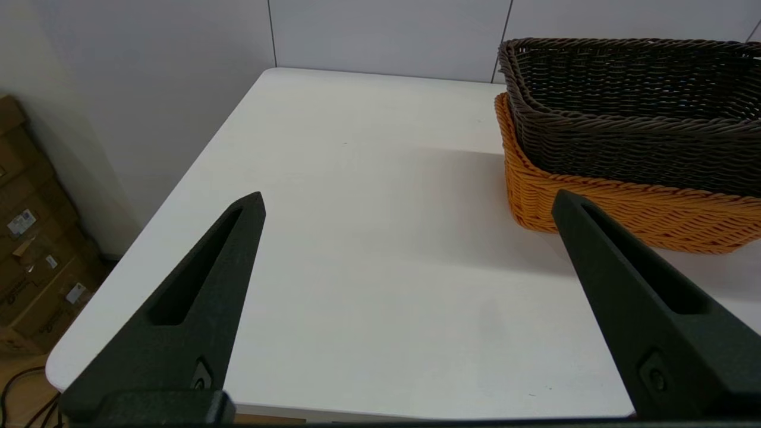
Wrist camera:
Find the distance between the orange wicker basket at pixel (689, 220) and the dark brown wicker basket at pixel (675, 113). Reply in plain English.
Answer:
The straight-line distance between the orange wicker basket at pixel (689, 220) and the dark brown wicker basket at pixel (675, 113) is 0.178 m.
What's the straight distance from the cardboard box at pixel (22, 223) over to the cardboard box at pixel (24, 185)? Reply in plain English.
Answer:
The Euclidean distance from the cardboard box at pixel (22, 223) to the cardboard box at pixel (24, 185) measures 0.091 m.
